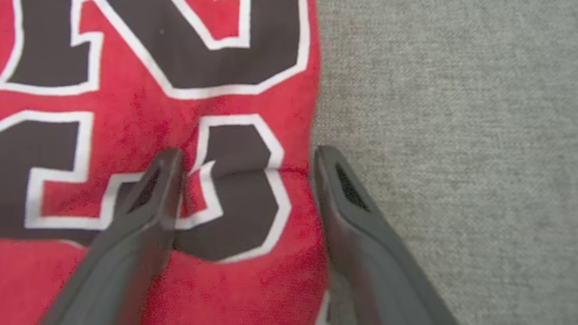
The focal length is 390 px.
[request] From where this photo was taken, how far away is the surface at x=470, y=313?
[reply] The depth is 8.8 centimetres.
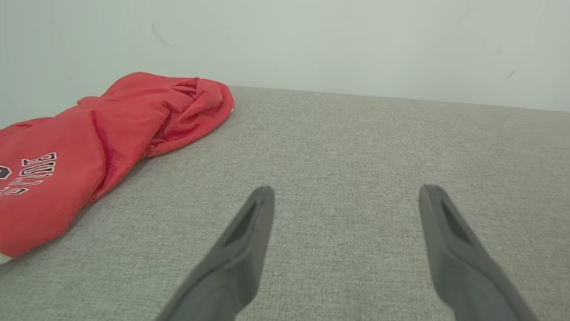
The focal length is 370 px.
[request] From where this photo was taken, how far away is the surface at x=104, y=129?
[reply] The depth is 30.2 centimetres.
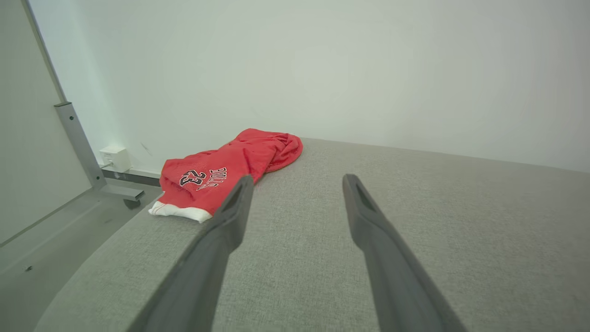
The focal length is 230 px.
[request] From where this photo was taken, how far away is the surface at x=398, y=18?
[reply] The depth is 51.0 centimetres.
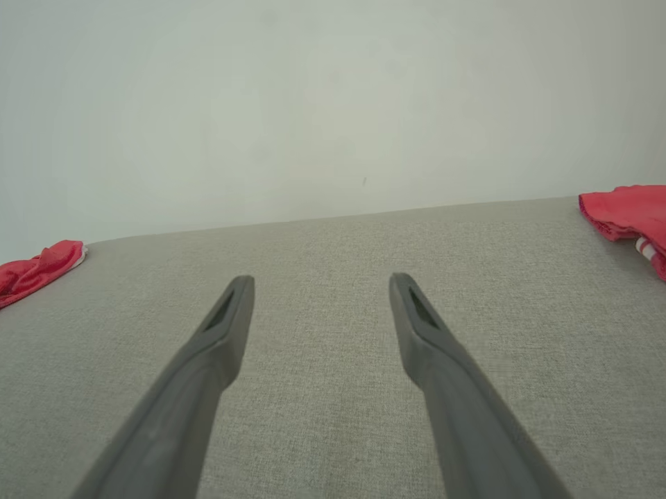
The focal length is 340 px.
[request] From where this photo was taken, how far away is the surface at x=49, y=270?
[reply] The depth is 46.5 centimetres.
